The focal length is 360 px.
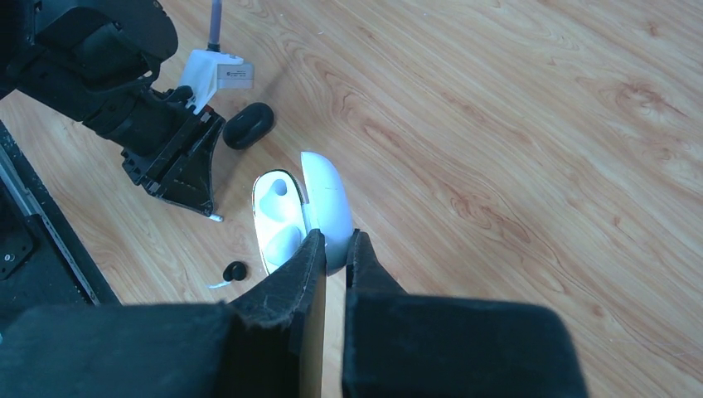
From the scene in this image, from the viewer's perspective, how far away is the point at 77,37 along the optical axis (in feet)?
0.746

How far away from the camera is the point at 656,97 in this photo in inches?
13.20

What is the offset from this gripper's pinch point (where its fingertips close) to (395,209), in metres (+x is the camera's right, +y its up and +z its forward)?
(0.055, 0.005, 0.225)

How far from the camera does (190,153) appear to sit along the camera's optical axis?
34.1cm

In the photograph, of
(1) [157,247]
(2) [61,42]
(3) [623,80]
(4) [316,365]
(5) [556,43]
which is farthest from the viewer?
(1) [157,247]

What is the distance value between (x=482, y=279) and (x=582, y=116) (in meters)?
0.188

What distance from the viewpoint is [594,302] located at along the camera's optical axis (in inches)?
12.42

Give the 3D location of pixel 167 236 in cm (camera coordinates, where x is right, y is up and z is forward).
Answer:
(-22.2, -4.9, 43.4)

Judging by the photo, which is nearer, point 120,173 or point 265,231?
point 265,231

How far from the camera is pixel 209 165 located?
37.3 cm

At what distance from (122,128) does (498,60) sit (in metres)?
0.373

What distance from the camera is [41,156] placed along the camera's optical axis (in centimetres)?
50.9

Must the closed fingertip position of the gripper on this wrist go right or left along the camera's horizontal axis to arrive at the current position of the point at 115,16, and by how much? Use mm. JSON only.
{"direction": "left", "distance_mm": 141}

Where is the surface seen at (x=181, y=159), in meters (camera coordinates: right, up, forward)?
(-0.158, 0.035, 0.337)

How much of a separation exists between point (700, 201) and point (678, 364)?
141mm

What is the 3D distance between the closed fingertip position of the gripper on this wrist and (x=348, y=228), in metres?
0.015

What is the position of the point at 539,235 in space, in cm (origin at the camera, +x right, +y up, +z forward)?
(18.2, -3.6, 33.7)

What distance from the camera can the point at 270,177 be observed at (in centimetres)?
16.1

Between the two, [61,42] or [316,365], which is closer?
[316,365]

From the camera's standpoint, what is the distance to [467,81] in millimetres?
382

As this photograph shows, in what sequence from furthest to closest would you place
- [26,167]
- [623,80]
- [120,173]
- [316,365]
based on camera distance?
[26,167] > [120,173] > [623,80] > [316,365]

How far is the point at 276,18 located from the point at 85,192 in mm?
346

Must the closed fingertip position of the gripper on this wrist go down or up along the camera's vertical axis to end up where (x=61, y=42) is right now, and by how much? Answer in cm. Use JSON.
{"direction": "up", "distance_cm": 11.8}

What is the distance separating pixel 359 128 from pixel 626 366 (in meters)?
0.332

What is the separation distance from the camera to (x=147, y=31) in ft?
0.796

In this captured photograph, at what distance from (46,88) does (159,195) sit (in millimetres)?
119

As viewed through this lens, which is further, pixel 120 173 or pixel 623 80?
pixel 120 173
